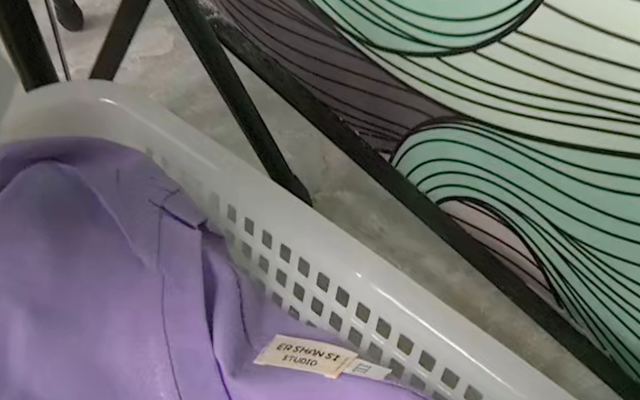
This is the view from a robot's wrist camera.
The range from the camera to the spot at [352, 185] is 438 millimetres.
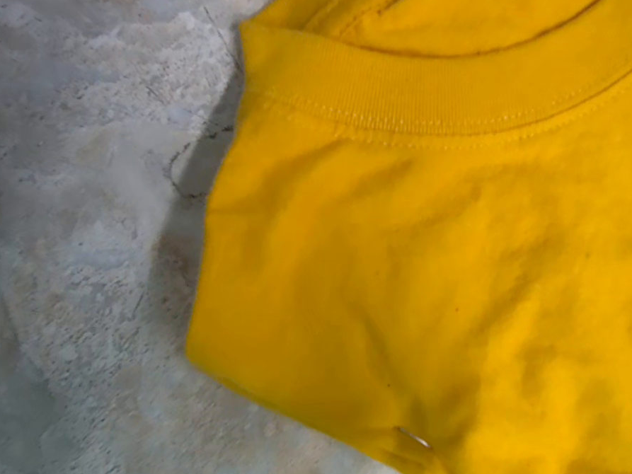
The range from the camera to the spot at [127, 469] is 166 millimetres.
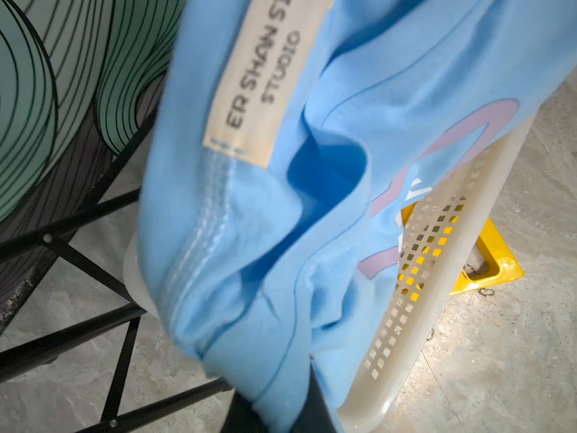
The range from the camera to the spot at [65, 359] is 329 millimetres.
